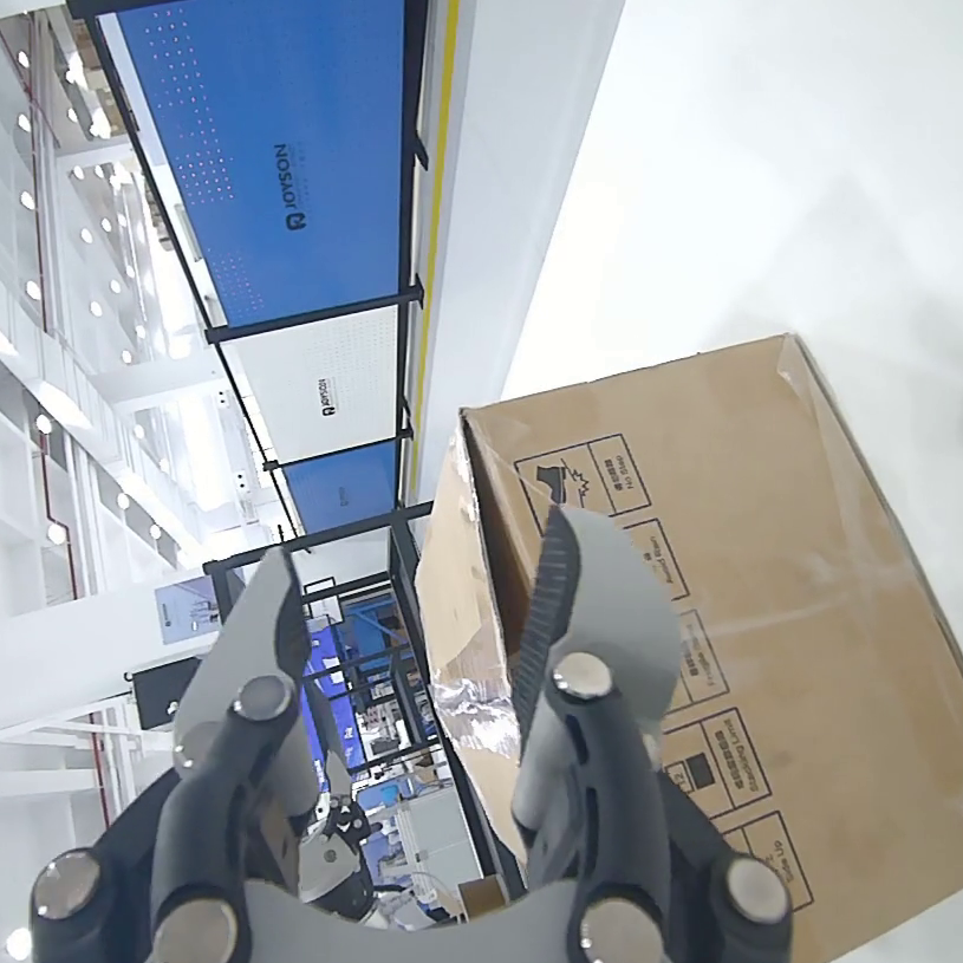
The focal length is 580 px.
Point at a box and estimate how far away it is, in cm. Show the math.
Pixel: (761, 637)
Endpoints: (557, 388), (850, 951)
Span in pixels = √((850 - 557)² + (951 - 388)²) = 635 px
Physical span ≈ 22.8 cm
Depth = focal length × physical span / span in pixels = 580 × 22.8 / 635 = 20.8 cm
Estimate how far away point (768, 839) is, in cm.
19.6
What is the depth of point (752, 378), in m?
0.242
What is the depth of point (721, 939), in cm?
6.2
